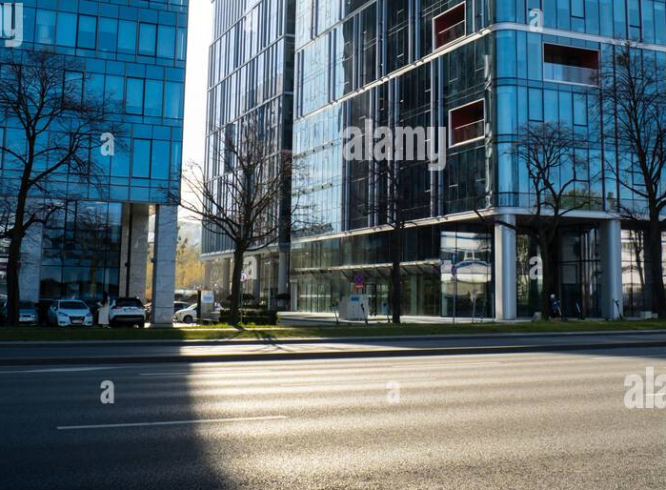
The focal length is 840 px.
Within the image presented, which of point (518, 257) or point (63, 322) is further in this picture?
point (518, 257)

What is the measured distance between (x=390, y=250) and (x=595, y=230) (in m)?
15.9

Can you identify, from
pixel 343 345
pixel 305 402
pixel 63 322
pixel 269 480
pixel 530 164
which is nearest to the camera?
pixel 269 480

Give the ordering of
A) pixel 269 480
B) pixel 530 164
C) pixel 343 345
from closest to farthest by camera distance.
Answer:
pixel 269 480
pixel 343 345
pixel 530 164

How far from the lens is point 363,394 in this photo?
40.9 ft

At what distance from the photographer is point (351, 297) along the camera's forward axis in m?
44.2

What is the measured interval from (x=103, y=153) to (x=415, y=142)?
20.6 meters

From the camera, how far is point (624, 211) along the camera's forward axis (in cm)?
4368

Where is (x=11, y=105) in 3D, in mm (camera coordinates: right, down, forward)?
(-13058, -5736, 35220)

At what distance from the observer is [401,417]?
9948 millimetres

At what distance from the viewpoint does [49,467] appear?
7266 mm

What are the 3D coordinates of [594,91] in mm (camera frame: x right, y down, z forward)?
(15575, -9104, 48936)

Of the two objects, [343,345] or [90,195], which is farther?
[90,195]

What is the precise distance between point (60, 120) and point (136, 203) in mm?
11130

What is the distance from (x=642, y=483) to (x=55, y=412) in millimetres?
7053

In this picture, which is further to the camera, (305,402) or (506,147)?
(506,147)

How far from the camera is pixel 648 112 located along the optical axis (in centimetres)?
4639

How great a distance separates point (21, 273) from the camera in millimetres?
48469

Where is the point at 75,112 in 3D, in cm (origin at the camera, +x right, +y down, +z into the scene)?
(-1225, -639, 4105)

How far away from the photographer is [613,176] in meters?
50.1

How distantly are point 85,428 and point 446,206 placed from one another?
4581 cm

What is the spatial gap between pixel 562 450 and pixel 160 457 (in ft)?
11.8

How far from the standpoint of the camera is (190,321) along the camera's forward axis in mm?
49623
